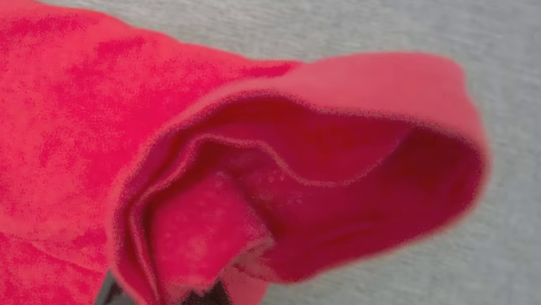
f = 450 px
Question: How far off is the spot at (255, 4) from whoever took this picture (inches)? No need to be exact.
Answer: 7 inches.

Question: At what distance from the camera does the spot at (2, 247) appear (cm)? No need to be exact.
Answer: 16 centimeters.

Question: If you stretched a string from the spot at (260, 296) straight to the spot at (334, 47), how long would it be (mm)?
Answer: 100 millimeters.

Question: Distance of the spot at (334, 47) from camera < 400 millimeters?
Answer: Yes.

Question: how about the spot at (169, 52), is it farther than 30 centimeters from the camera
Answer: No.

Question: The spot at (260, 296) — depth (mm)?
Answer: 166 millimeters.

